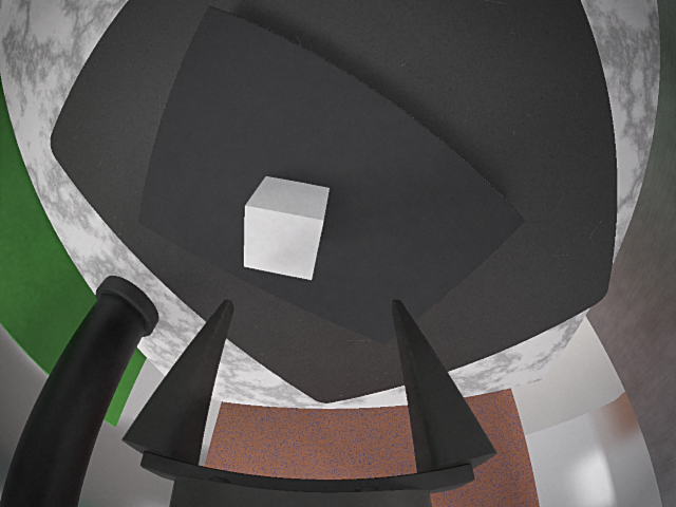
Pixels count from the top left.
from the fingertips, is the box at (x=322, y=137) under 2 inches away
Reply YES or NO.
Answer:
NO.
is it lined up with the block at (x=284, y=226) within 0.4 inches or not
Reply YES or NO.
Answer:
NO.
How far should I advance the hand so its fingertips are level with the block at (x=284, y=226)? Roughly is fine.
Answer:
About 1 inch.
